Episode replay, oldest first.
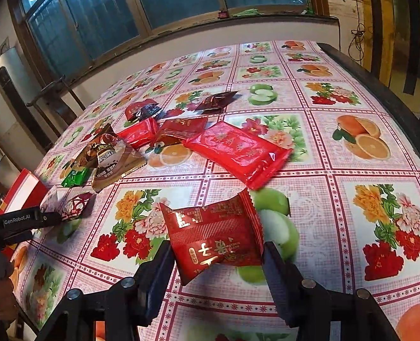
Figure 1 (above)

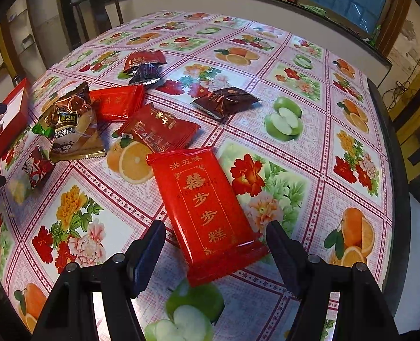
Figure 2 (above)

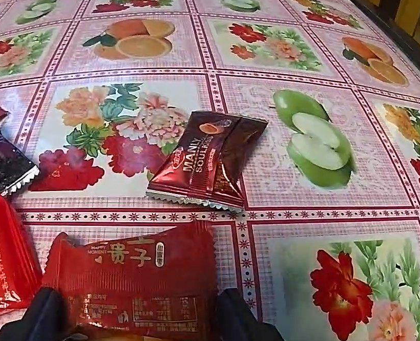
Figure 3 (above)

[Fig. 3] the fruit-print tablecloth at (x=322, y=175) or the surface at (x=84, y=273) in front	the surface at (x=84, y=273)
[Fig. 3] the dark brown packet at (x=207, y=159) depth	15 centimetres
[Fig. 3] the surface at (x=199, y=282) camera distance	12 centimetres
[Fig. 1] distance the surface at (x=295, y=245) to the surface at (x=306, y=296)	6 centimetres
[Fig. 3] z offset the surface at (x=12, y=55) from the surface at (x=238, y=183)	9 centimetres
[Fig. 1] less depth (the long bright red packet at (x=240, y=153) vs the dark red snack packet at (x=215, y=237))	the dark red snack packet
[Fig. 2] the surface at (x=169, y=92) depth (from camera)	21 centimetres
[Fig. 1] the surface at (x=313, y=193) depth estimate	14 centimetres
